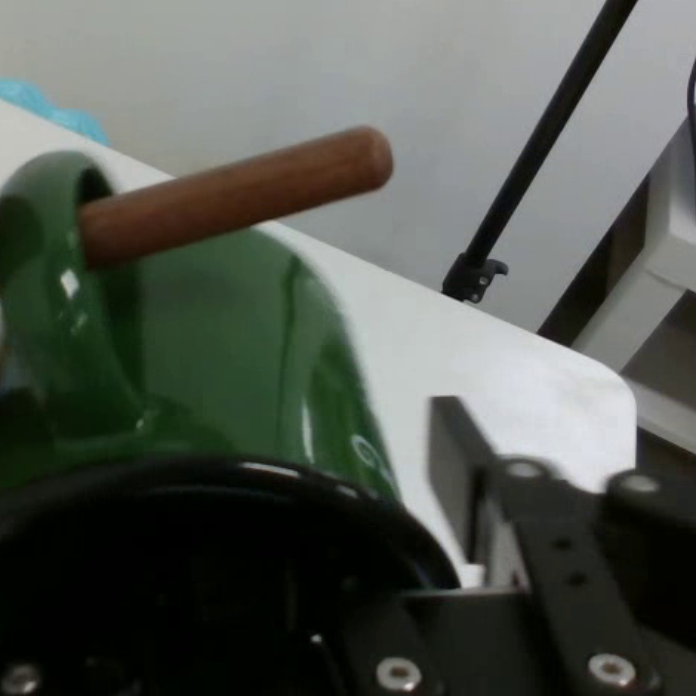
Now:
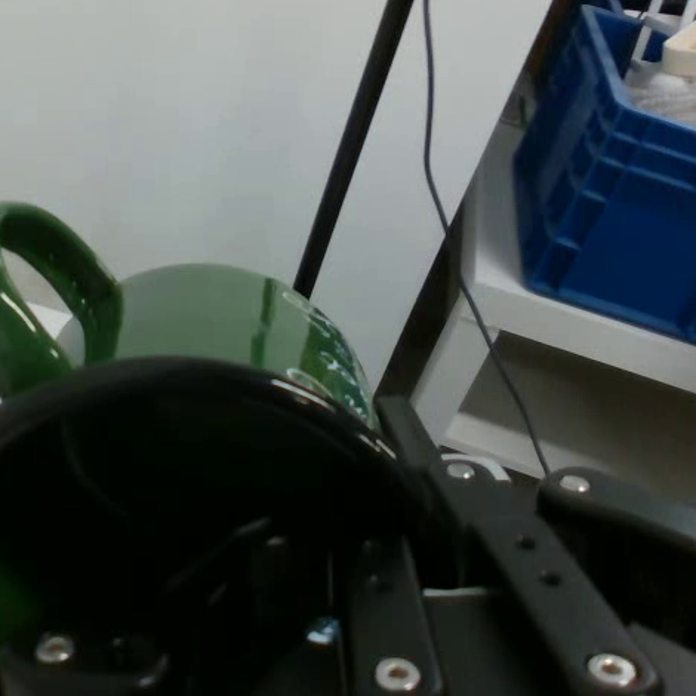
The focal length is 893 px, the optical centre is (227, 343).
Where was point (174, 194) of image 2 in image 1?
[349, 105]
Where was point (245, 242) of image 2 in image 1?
[417, 164]
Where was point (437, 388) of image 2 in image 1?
[602, 345]
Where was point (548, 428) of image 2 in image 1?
out of view
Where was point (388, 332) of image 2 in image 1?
[558, 278]
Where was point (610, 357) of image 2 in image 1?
out of view
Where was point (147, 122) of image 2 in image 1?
[335, 22]
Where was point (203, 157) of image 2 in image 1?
[389, 67]
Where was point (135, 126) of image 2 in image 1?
[321, 26]
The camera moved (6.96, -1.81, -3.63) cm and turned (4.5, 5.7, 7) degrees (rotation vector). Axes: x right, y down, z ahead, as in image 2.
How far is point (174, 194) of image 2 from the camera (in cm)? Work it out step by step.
In image 1: (349, 105)
Lens distortion: small
With the camera's turn undone = (349, 105) rotated by (-4.5, -5.7, -7) degrees = (233, 173)
Disparity in x = 233 - 174 = 59 px
Pixels from centre = 233 - 227 = 6 px
Depth = (focal length * move right - pixels from centre * move ahead) / disparity = (893 * 6.96 - 6 * (-3.63)) / 59 = (6215.28 - (-21.78)) / 59 = 6237.06 / 59 = 105.7 cm
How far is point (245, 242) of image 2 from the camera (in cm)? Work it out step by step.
In image 1: (417, 164)
Lens distortion: small
With the camera's turn undone = (417, 164) rotated by (-4.5, -5.7, -7) degrees = (306, 222)
Disparity in x = 306 - 245 = 61 px
Pixels from centre = 306 - 227 = 79 px
Depth = (focal length * move right - pixels from centre * move ahead) / disparity = (893 * 6.96 - 79 * (-3.63)) / 61 = (6215.28 - (-286.77)) / 61 = 6502.05 / 61 = 106.6 cm
